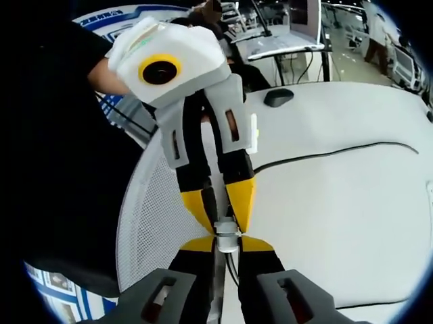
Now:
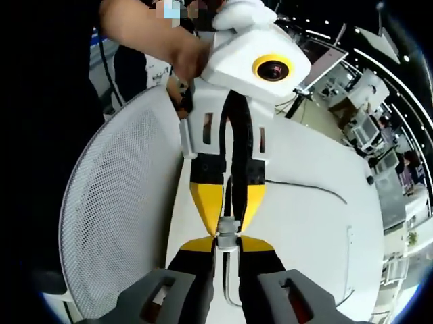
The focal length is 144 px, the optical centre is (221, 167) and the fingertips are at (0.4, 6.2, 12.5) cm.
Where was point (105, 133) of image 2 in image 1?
[146, 159]
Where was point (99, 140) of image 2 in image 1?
[141, 166]
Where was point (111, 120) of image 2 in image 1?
[148, 147]
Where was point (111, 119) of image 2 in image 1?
[147, 146]
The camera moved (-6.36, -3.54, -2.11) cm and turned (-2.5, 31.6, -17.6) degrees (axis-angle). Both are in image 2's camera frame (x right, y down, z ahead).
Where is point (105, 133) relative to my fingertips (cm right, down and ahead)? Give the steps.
In image 1: (146, 159)
Lens distortion: too large to triangulate
Estimated depth ≈ 15.5 cm
Right of the camera ≈ -17.0 cm
Down from the camera ≈ -4.9 cm
Offset = (right, down, depth) - fingertips = (-17.0, -4.9, 15.5) - (0.4, 6.2, 12.5) = (-17.4, -11.1, 3.0) cm
Between the fingers? no
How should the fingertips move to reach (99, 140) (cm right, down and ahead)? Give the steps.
In image 1: (141, 166)
Lens distortion: too large to triangulate
Estimated depth ≈ 14.7 cm
Right of the camera ≈ -17.4 cm
Down from the camera ≈ -3.8 cm
Offset = (right, down, depth) - fingertips = (-17.4, -3.8, 14.7) - (0.4, 6.2, 12.5) = (-17.8, -10.0, 2.2) cm
Between the fingers? no
